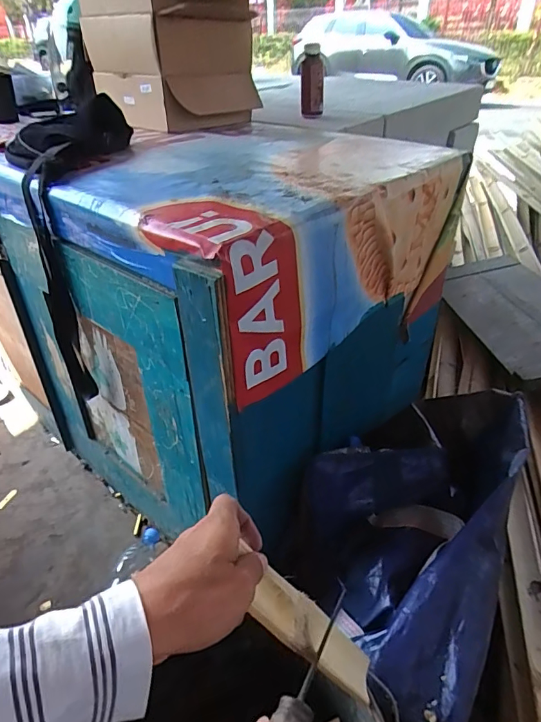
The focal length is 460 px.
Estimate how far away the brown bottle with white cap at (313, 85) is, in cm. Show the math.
Opposite edges: (312, 43), (312, 118)
Actual span ≈ 17.2 cm
Span in the image = 118 − 43 = 75 px
Depth = focal length × actual span / span in the image = 460 × 17.2 / 75 = 105.5 cm
